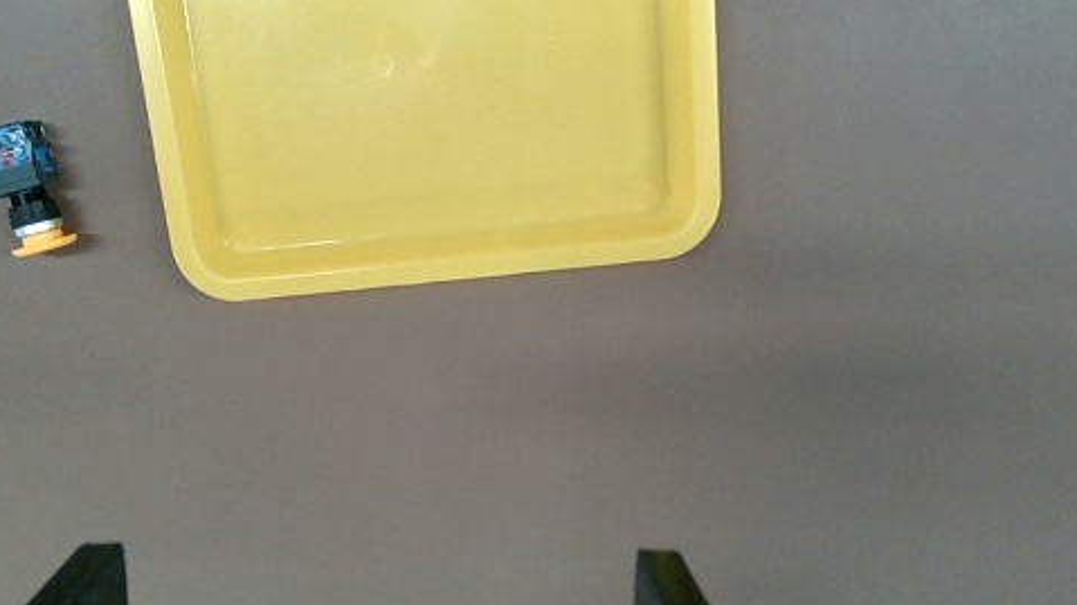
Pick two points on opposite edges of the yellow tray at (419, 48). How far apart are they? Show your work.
Actual span ≈ 33.4 cm
Opposite edges: (142, 79), (716, 16)
Span in the image = sqrt((716 - 142)^2 + (79 - 16)^2) = 577 px
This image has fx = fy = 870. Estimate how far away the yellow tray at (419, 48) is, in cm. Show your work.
Depth = focal length * actual span / span in the image = 870 * 33.4 / 577 = 50.4 cm
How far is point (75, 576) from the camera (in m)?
0.134
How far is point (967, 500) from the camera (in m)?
0.592
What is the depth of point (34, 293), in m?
0.565
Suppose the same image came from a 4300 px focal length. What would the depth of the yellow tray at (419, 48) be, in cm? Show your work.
Depth = focal length * actual span / span in the image = 4300 * 33.4 / 577 = 248.9 cm
